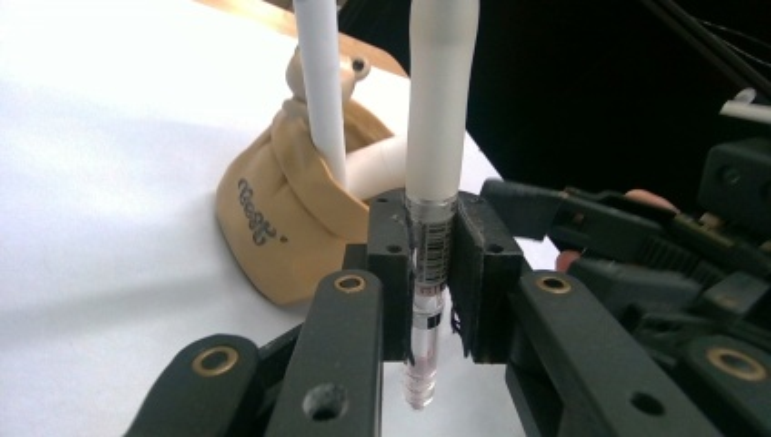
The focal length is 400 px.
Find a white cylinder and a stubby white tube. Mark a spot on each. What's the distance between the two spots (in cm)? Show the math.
White cylinder: pixel (442, 19), depth: about 7.7 cm
Stubby white tube: pixel (324, 124), depth: about 14.4 cm
Difference in the image plane: about 3.4 cm
Depth difference = 14.4 - 7.7 = 6.7 cm
Total distance = sqrt(difference in the image plane^2 + depth difference^2) = sqrt(3.4^2 + 6.7^2) = 7.5 cm
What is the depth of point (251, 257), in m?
0.177
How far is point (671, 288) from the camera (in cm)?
9.6
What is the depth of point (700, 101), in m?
0.934
